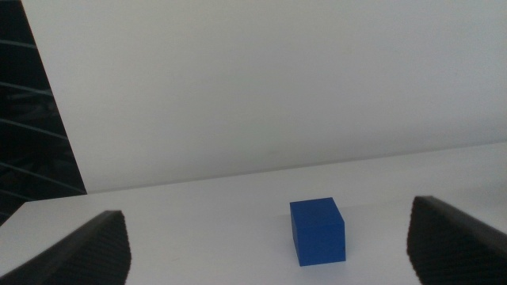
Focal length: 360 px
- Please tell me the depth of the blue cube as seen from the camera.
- approx. 37.1 cm
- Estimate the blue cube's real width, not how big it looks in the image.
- approx. 5.4 cm
